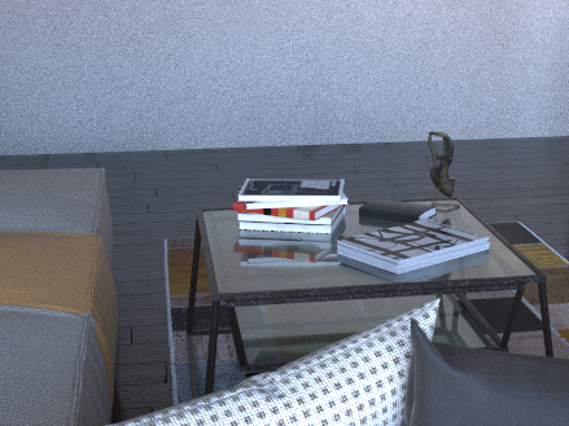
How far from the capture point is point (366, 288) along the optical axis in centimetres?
254

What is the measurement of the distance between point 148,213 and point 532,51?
2.50 meters

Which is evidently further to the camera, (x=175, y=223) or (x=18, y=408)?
(x=175, y=223)

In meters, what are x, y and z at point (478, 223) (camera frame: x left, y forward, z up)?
(-0.52, 3.04, -0.03)

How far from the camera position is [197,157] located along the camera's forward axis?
589cm

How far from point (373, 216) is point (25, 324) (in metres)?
1.06

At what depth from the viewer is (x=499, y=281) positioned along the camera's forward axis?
2.57m

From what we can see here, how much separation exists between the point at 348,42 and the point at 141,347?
122 inches

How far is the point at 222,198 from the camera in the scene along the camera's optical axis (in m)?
5.04

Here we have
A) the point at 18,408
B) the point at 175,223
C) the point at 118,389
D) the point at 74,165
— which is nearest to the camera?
the point at 18,408

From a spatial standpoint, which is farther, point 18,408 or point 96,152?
point 96,152

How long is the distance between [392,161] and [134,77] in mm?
1396

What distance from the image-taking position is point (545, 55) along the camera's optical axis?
20.3ft

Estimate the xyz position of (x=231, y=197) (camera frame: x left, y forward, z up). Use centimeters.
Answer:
(23, 506, 7)

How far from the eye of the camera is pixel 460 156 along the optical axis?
5.84 m

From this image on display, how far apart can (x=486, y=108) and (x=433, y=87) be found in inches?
12.8

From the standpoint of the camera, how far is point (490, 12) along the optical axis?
6097 millimetres

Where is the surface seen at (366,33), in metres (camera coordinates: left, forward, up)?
(-0.43, 6.05, 0.95)

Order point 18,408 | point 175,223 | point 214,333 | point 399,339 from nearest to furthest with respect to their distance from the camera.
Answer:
point 399,339 < point 18,408 < point 214,333 < point 175,223

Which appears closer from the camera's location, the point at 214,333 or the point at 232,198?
the point at 214,333

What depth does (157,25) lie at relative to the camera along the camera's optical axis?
592 cm

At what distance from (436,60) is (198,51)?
1.26 metres

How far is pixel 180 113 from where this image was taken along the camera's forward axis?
19.8 feet
